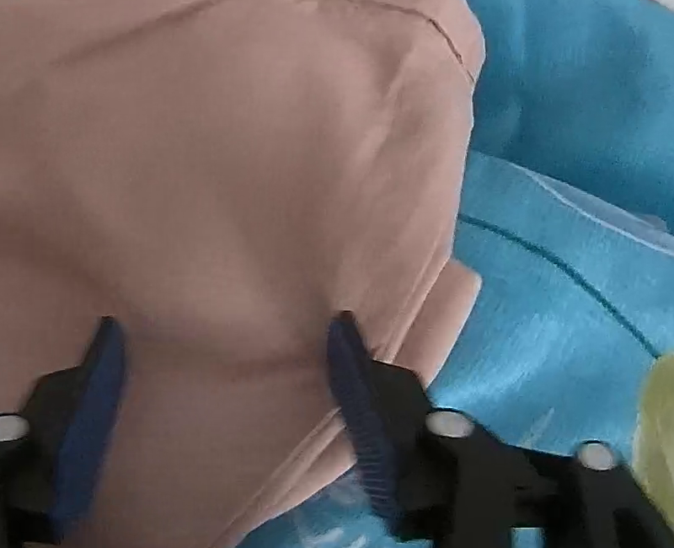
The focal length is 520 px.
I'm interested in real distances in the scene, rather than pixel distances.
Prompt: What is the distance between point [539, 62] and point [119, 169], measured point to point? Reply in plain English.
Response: As the crow flies, point [539, 62] to point [119, 169] is 17.1 cm.

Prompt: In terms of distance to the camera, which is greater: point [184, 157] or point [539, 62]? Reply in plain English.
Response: Between point [539, 62] and point [184, 157], the one that lies farther from the camera is point [539, 62].

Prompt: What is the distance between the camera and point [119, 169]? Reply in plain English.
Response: From the viewpoint of this photo, point [119, 169] is 12.9 cm away.

